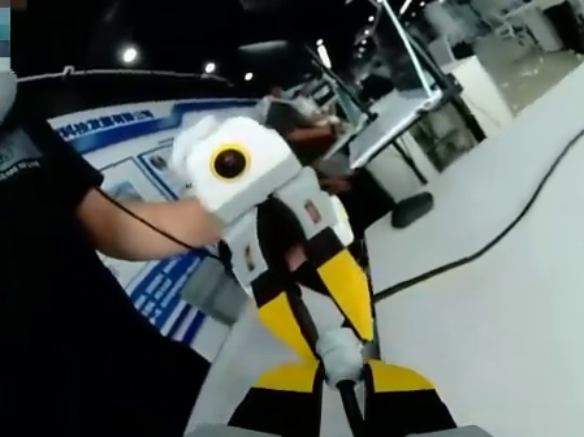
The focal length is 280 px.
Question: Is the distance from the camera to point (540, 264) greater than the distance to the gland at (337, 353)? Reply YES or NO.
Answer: YES

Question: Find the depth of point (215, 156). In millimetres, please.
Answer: 168 millimetres

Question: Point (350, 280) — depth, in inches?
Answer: 5.8 inches

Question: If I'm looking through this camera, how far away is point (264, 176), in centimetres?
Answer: 17.7 centimetres

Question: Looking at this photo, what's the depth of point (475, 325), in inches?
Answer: 8.8 inches

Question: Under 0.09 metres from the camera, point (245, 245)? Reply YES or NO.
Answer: NO

